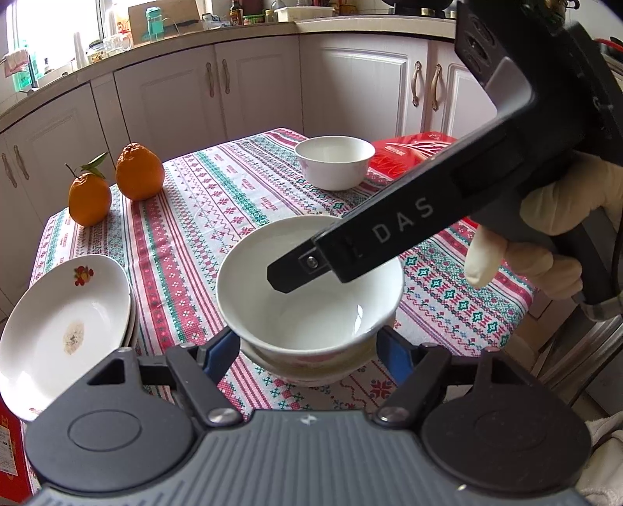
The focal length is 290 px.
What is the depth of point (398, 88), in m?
0.746
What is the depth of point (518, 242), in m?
0.119
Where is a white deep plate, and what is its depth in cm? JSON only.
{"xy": [70, 318], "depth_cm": 21.3}
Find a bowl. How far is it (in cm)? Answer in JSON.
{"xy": [345, 153], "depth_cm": 41.6}
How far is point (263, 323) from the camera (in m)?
0.178
